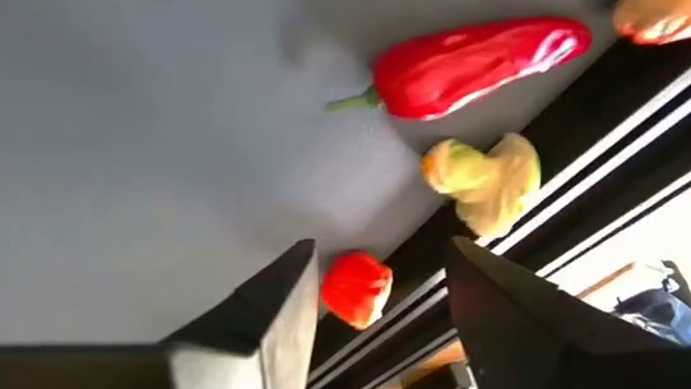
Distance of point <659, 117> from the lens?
around 10.9 centimeters
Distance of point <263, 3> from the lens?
around 7.7 centimeters
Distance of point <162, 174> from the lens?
around 10.3 centimeters
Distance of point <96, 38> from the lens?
around 7.5 centimeters
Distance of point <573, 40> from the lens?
around 9.0 centimeters
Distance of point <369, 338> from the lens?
around 18.8 centimeters
